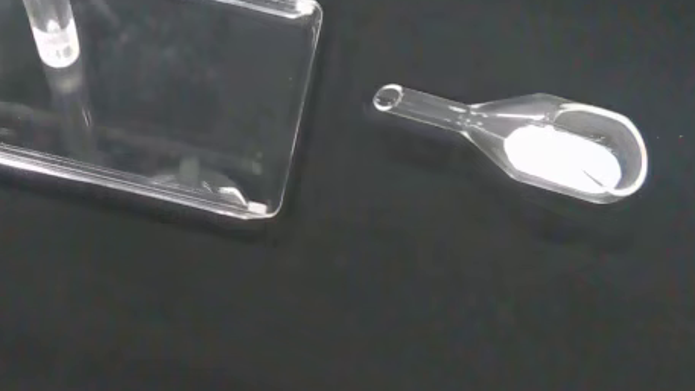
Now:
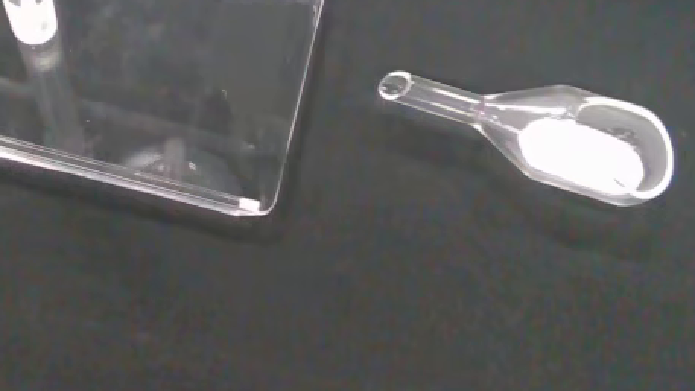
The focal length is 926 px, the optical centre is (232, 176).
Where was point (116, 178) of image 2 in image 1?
[136, 187]
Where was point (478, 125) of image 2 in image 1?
[465, 132]
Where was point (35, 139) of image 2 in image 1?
[61, 152]
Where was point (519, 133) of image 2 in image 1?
[503, 139]
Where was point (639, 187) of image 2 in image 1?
[617, 186]
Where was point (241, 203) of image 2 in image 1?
[249, 206]
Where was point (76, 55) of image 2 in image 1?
[96, 79]
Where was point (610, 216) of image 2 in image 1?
[591, 213]
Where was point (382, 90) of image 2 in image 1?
[376, 102]
